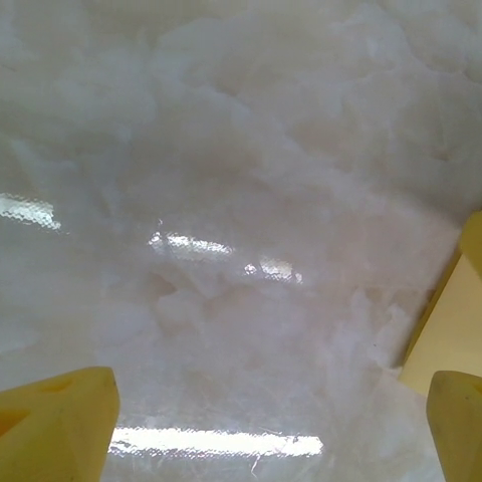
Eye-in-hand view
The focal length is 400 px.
required lateral move for the partly yellow paper sheet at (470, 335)	right
remaining fingertip advance to the partly yellow paper sheet (centimeters)	9.7
